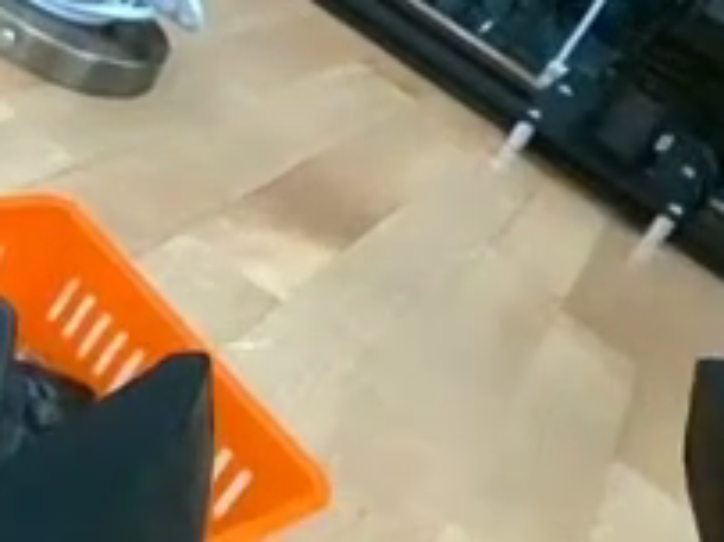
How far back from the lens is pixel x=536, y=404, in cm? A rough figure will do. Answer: Somewhere near 49 centimetres.
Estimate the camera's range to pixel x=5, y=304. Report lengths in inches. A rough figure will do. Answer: Somewhere near 9 inches.
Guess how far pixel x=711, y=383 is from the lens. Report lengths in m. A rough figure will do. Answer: Roughly 0.10 metres from the viewpoint.
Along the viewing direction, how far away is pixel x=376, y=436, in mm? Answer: The depth is 407 millimetres.
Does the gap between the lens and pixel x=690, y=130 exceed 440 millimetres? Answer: yes
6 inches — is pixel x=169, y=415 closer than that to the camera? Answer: yes
